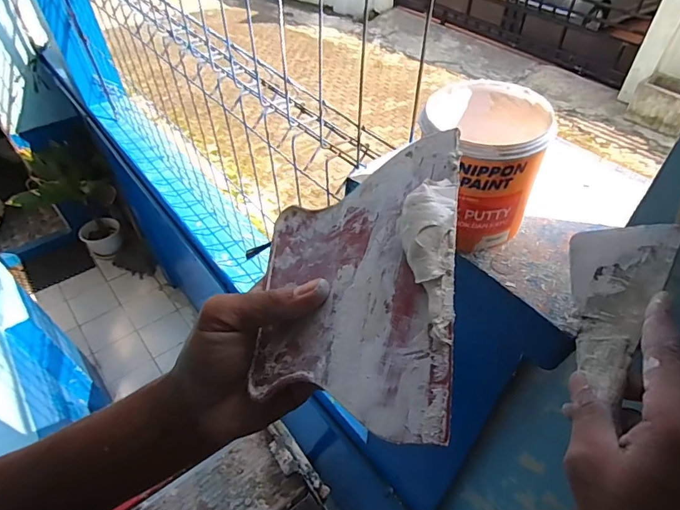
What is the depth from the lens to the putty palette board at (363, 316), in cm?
23.7
